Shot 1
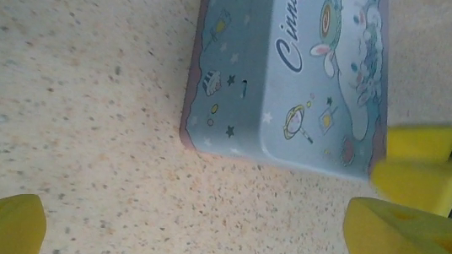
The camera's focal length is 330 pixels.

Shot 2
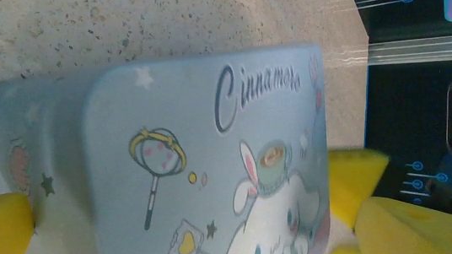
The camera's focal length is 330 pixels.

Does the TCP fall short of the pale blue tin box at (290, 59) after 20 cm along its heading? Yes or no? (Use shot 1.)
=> no
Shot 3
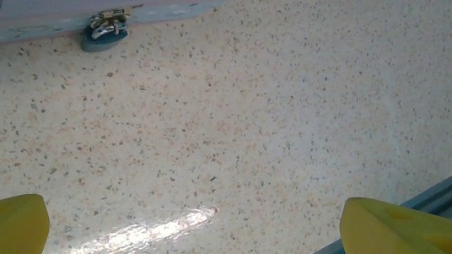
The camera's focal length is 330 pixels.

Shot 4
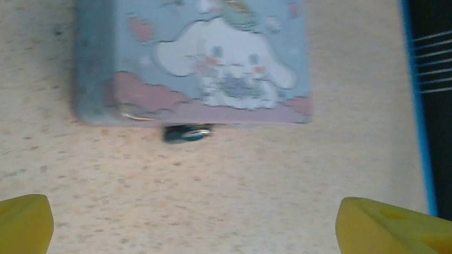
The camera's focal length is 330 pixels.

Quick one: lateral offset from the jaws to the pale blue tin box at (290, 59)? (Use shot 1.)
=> For the pale blue tin box at (290, 59): 5.2 cm right.
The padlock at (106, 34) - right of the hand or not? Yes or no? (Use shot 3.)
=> no
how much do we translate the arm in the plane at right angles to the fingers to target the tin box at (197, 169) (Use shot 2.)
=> 0.1 cm right and 0.7 cm up to line up with the tin box at (197, 169).
